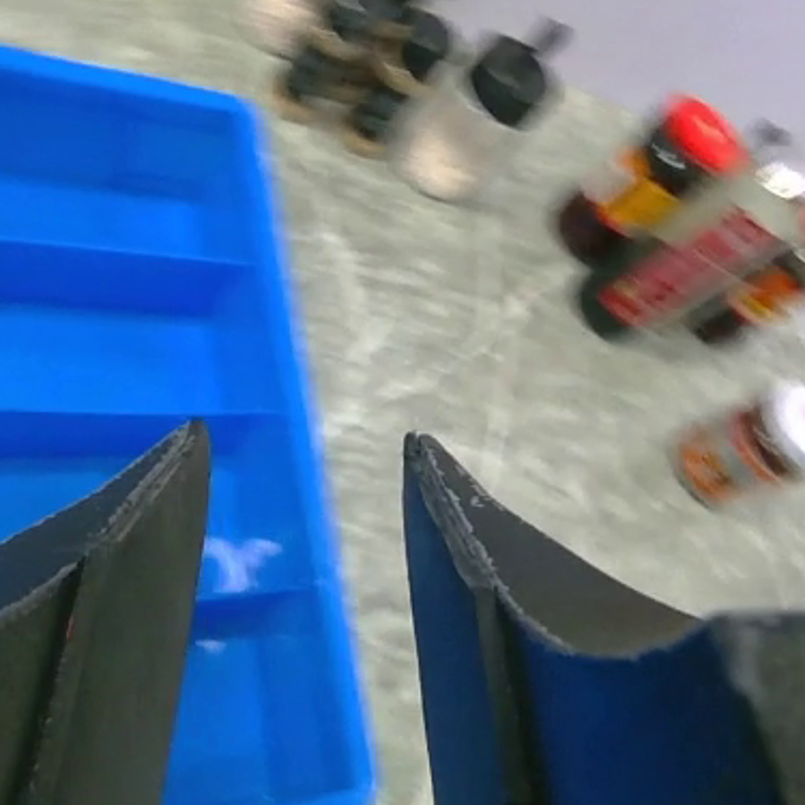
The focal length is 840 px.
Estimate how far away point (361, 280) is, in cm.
55.5
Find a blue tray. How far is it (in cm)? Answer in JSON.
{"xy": [48, 284], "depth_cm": 41.4}
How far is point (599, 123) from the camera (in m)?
0.797
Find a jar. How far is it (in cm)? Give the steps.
Location: (782, 438)
Edge pixels: (745, 404), (770, 486)
Apparent size = √((770 - 745)² + (486 - 404)²) = 86 px
Real size ≈ 5.8 cm
Distance from the camera = focal length × real size / apparent size = 840 × 5.8 / 86 = 56.7 cm
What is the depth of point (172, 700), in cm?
12.1
